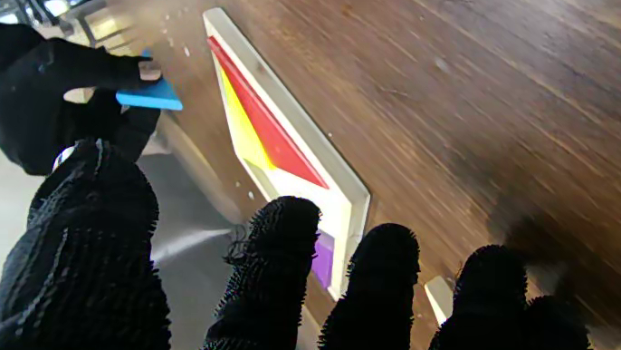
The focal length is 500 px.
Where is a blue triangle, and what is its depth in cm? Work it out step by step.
Pixel: (148, 96)
Endpoints: (121, 90), (176, 95)
Apparent size = √((176 - 121)² + (95 - 90)²) = 55 px
Real size ≈ 3.5 cm
Distance from the camera = focal length · real size / apparent size = 500 · 3.5 / 55 = 31.8 cm
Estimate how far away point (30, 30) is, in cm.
30.5
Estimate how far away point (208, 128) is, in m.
0.592
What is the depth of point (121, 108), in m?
0.333
